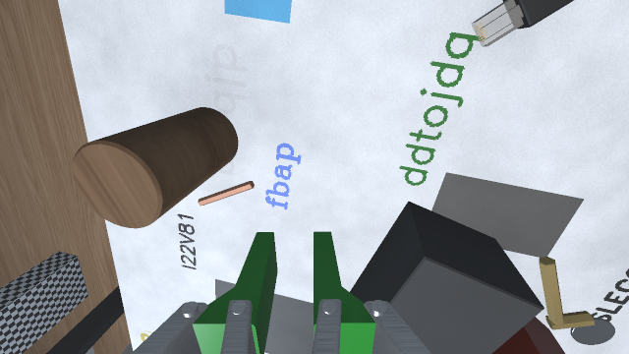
1. please estimate depth for the coin @ (594, 332)
About 7.1 inches.
2. Camera distance of the cylinder @ (152, 165)?
About 4.0 inches.
3. What's the straight distance from the hex key @ (554, 300) over to the cylinder @ (152, 165)?
About 9.1 inches.
4. Out of the hex key @ (554, 300) and the box @ (448, 283), which is closer in?
The box.
